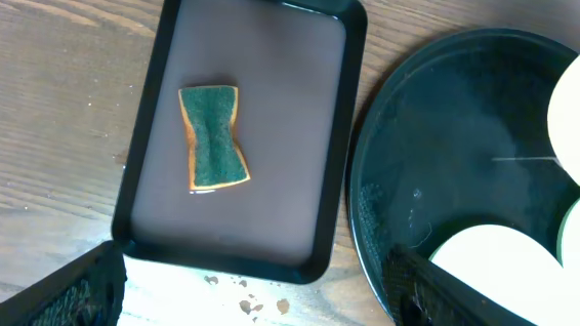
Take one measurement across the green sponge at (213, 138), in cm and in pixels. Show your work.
Actual size ≈ 9.2 cm
Endpoints: (207, 85), (220, 187)
Size in the image = √((220 - 207)² + (187 - 85)²) = 103 px
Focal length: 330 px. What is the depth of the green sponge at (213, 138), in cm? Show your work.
Depth = focal length · actual size / size in the image = 330 · 9.2 / 103 = 29.5 cm
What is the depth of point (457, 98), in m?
0.36
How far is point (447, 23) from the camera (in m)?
0.37
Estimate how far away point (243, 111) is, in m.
0.33
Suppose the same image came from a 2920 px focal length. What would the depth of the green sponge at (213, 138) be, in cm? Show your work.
Depth = focal length · actual size / size in the image = 2920 · 9.2 / 103 = 260.8 cm
